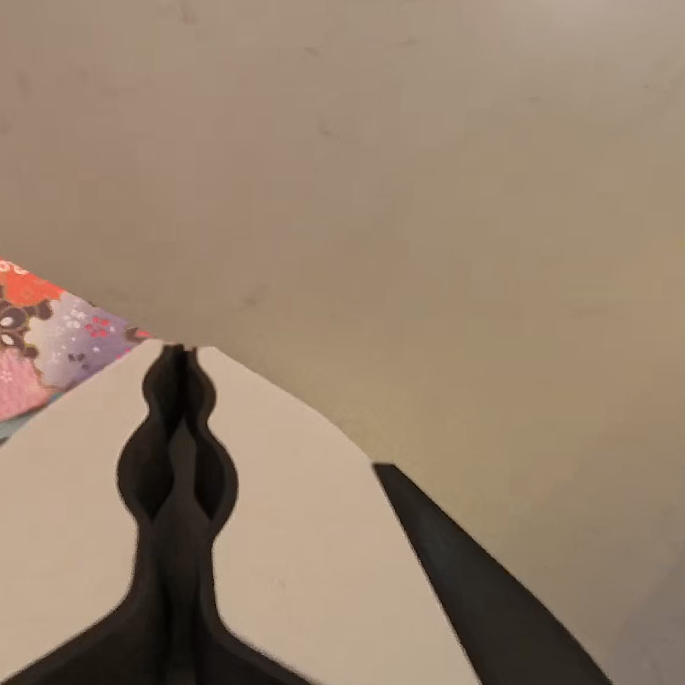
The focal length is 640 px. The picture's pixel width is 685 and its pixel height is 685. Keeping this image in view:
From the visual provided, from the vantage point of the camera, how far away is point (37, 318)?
0.426 ft

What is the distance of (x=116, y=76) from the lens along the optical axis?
0.499ft

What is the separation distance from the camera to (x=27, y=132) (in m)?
0.139

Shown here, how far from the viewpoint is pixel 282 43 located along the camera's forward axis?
0.568 ft

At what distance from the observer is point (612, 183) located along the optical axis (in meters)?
0.204

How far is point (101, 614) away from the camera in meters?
0.064

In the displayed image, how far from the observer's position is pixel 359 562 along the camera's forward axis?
0.079 m

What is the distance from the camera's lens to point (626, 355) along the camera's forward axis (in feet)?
0.630
